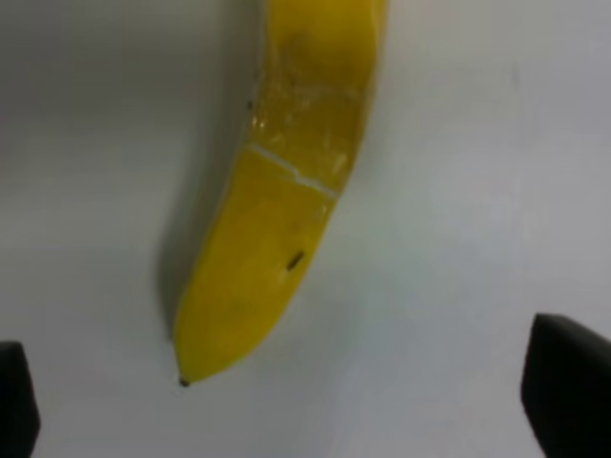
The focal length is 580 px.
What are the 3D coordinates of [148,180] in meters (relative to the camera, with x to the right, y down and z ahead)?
(-0.050, -0.019, 0.181)

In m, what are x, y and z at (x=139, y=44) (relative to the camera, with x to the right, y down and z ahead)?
(-0.049, -0.056, 0.168)

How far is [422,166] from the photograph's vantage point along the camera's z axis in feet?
0.62

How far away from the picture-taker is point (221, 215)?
168 millimetres

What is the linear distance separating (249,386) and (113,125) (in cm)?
10.1

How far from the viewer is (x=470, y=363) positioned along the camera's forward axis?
215mm

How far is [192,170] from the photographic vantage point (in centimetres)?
18.2

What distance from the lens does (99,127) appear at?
0.17 metres

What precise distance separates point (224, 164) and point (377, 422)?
0.369ft

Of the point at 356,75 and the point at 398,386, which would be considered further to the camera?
the point at 398,386

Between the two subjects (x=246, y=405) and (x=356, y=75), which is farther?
(x=246, y=405)

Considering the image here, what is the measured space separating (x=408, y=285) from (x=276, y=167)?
7.0 centimetres

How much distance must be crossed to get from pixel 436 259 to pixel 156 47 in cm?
11.1

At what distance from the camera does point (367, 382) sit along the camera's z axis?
0.21m

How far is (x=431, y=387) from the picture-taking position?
0.715 feet

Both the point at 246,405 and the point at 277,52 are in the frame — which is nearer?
the point at 277,52

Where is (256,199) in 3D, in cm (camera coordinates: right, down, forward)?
(-1.5, -1.2, 16.2)

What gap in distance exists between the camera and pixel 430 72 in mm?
177

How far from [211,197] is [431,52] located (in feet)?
0.26

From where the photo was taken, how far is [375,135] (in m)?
0.18
